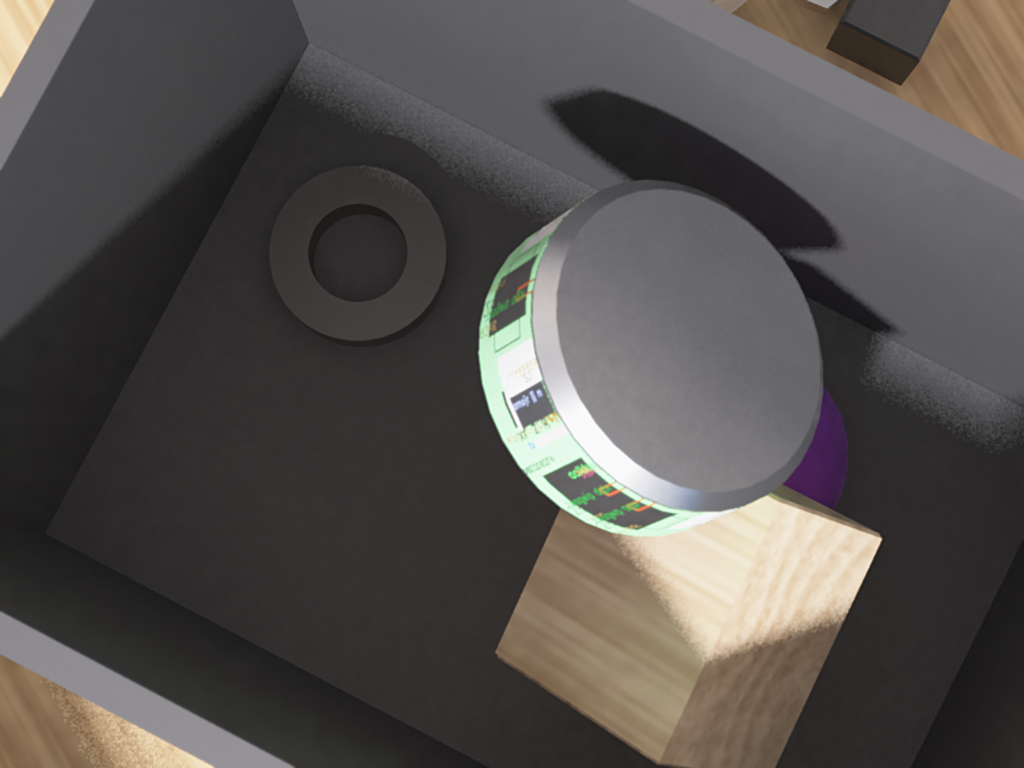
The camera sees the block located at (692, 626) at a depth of 20.4 inches.
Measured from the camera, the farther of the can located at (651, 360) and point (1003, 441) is point (1003, 441).
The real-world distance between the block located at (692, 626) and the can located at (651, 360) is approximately 3.2 inches.
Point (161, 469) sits 25.9 inches from the camera.
